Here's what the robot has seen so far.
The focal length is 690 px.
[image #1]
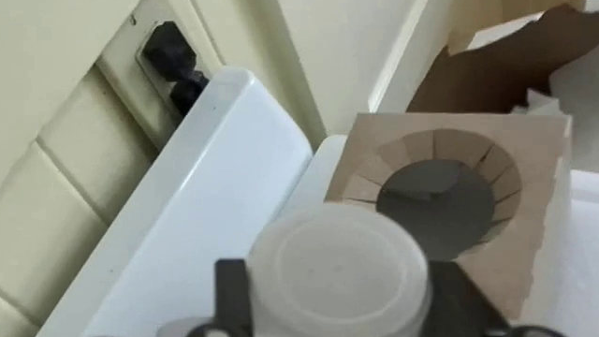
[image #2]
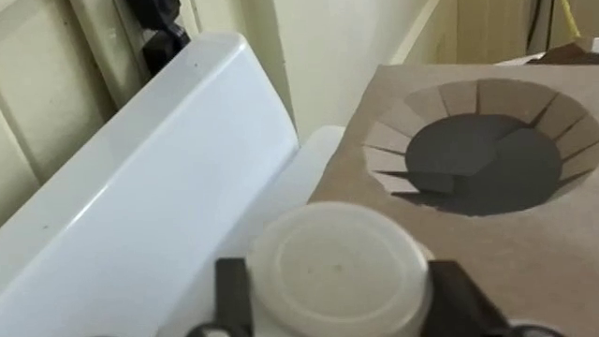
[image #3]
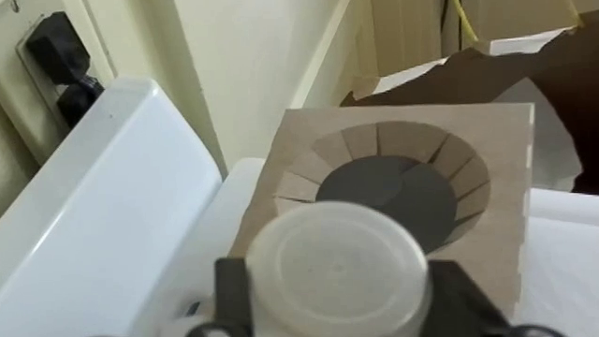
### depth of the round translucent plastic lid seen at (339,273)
The range from the camera to the round translucent plastic lid seen at (339,273) is 0.163 m.

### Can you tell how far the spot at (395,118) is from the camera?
Seen from the camera, the spot at (395,118) lies at a depth of 0.313 m.

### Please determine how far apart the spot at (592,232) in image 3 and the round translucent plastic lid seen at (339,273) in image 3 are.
The spot at (592,232) in image 3 and the round translucent plastic lid seen at (339,273) in image 3 are 0.228 m apart.

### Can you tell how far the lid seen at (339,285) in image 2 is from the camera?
Relative to the camera, the lid seen at (339,285) in image 2 sits at a depth of 0.163 m.

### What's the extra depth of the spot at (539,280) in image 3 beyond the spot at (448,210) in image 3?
Relative to the spot at (448,210) in image 3, the spot at (539,280) in image 3 is further back by 0.050 m.

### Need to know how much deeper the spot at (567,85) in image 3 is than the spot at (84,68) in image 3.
Subtracting the depth of the spot at (84,68) in image 3 from that of the spot at (567,85) in image 3 gives 0.213 m.

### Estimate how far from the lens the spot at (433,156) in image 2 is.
The camera is separated from the spot at (433,156) in image 2 by 0.285 m.

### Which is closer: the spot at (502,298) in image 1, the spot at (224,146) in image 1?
Between the spot at (224,146) in image 1 and the spot at (502,298) in image 1, the nearer to the camera turns out to be the spot at (502,298) in image 1.

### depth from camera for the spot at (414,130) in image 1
The camera is separated from the spot at (414,130) in image 1 by 0.374 m.

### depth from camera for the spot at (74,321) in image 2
From where the picture was taken, the spot at (74,321) in image 2 is about 0.300 m away.

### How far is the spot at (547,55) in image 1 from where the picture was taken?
The distance from the camera to the spot at (547,55) in image 1 is 0.662 m.

